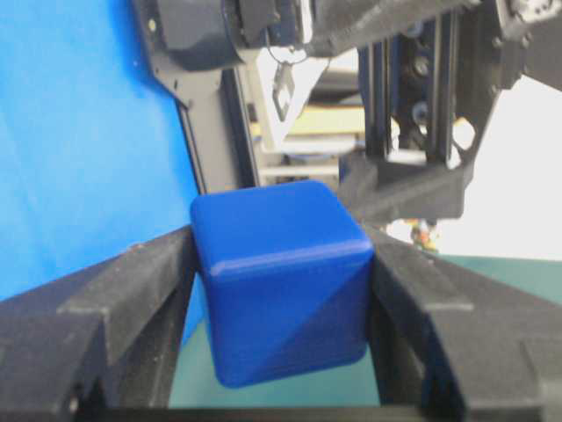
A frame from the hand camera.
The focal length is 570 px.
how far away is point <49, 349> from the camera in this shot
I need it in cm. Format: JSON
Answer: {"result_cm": 8.0}
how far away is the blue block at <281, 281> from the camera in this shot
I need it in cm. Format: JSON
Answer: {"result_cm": 13.0}
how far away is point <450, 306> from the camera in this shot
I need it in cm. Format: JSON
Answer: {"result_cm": 9.5}
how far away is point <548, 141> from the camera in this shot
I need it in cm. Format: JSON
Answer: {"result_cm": 238.4}
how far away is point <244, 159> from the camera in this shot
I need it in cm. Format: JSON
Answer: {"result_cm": 80.1}
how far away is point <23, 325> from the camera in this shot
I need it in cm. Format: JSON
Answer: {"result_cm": 8.4}
